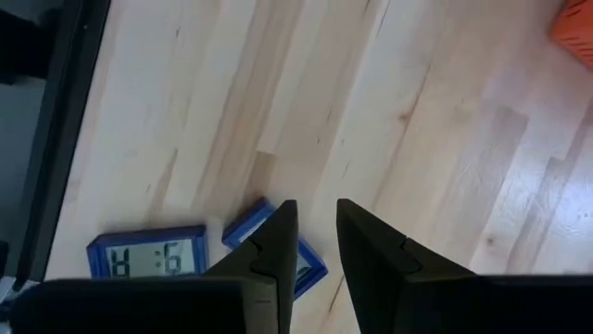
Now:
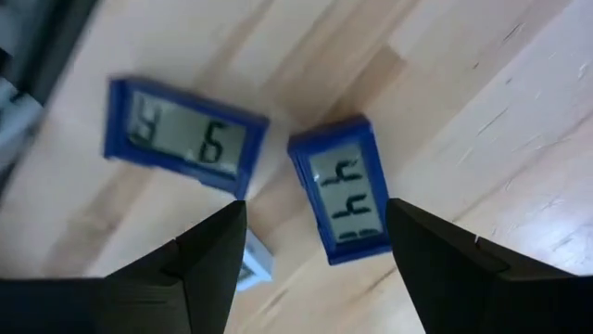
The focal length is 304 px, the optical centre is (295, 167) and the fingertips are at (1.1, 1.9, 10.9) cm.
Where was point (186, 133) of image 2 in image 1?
[151, 259]
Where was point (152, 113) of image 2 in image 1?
[122, 256]
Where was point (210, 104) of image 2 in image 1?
[161, 232]
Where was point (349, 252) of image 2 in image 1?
[301, 286]
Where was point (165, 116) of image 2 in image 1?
[131, 254]
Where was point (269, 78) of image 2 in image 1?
[193, 199]
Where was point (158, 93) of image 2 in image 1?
[122, 241]
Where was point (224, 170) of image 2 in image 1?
[186, 272]
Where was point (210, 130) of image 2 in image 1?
[167, 250]
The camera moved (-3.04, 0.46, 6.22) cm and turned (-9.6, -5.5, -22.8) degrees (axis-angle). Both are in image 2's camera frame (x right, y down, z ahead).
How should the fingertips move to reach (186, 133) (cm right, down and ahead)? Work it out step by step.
In image 1: (151, 259)
Lens distortion: small
Without the rotation = (151, 259) rotated by (9.6, 5.5, 22.8) degrees = (174, 151)
Parallax in y = 151 − 133 = 18 px
Pixels from centre = 151 − 167 = -16 px
Depth = (focal length × move down − pixels from centre × move ahead) / parallax = (304 × 0.46 − (-16) × 6.22) / 18 = (139.84 − (-99.52)) / 18 = 239.36 / 18 = 13.3 cm
Right of the camera = (x − centre x) × depth / focal length = (186 − 295) × 13.3 / 304 = -4.8 cm
Down from the camera = (y − centre y) × depth / focal length = (133 − 167) × 13.3 / 304 = -1.5 cm
From the fingertips = (right, down, depth) − fingertips = (-4.8, -1.5, 13.3) − (1.1, 1.9, 10.9) = (-5.9, -3.4, 2.4) cm
Between the fingers? no
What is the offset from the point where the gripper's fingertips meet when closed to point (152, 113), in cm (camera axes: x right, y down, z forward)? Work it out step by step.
In image 1: (122, 256)
Lens distortion: small
Without the rotation = (122, 256) rotated by (9.6, 5.5, 22.8) degrees = (151, 138)
Parallax in y = 138 − 113 = 25 px
Pixels from centre = 138 − 167 = -29 px
Depth = (focal length × move down − pixels from centre × move ahead) / parallax = (304 × 0.46 − (-29) × 6.22) / 25 = (139.84 − (-180.38)) / 25 = 320.22 / 25 = 12.8 cm
Right of the camera = (x − centre x) × depth / focal length = (152 − 295) × 12.8 / 304 = -6.0 cm
Down from the camera = (y − centre y) × depth / focal length = (113 − 167) × 12.8 / 304 = -2.3 cm
From the fingertips = (right, down, depth) − fingertips = (-6.0, -2.3, 12.8) − (1.1, 1.9, 10.9) = (-7.1, -4.2, 1.9) cm
Between the fingers? no
